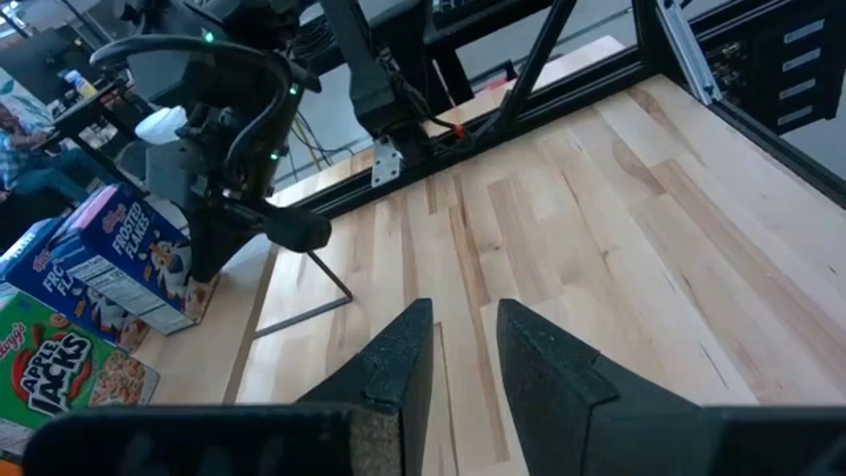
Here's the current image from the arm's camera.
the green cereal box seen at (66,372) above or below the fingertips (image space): below
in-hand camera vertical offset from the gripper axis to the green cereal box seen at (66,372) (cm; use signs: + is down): +13
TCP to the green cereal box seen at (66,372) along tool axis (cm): 15
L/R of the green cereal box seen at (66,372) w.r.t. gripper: left
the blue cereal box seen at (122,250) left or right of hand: left
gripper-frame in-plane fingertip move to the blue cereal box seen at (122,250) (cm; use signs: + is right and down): [-26, +7]
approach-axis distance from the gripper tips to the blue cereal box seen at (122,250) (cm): 23
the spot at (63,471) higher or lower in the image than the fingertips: lower
